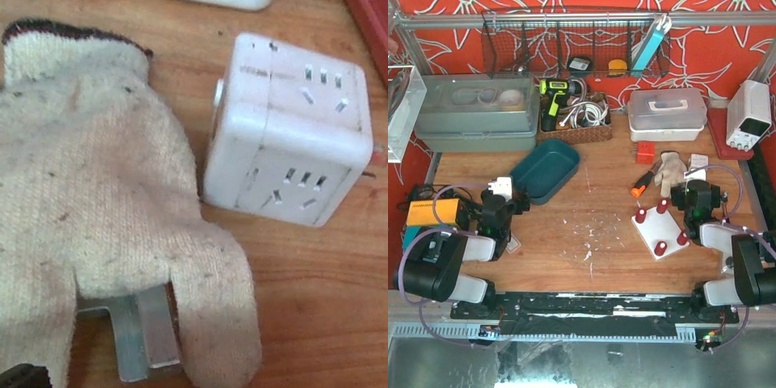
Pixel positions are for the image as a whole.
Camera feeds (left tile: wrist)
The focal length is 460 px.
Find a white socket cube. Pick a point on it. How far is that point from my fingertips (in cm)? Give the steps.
Where the fingertips would meet: at (268, 384), depth ~ 9.6 cm
White socket cube: at (290, 130), depth ~ 16.3 cm
Forward = object depth - fingertip depth = 16.3 - 9.6 = 6.7 cm
Right of the fingertips ~ 0.9 cm
Down from the fingertips ~ -6.7 cm
Straight-line distance = sqrt(forward**2 + right**2 + down**2) = sqrt(6.7**2 + 0.9**2 + (-6.7)**2) = 9.5 cm
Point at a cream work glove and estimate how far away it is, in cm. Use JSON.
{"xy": [32, 229], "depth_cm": 12.6}
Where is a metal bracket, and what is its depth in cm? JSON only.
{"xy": [143, 342], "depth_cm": 14.5}
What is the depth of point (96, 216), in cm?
13.6
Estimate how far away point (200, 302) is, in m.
0.148
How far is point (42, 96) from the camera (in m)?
0.168
